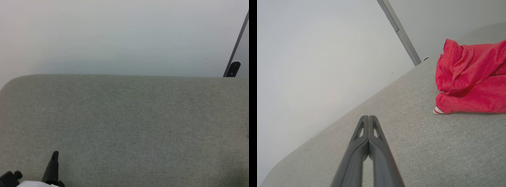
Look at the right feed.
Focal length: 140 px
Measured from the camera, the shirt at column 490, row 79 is 0.207 meters away.
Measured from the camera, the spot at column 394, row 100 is 0.360 meters away.
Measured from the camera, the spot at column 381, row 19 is 0.583 meters away.
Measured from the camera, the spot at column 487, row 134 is 0.182 meters away.
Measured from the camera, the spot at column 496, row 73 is 0.208 meters away.
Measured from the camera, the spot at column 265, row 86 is 0.637 meters away.
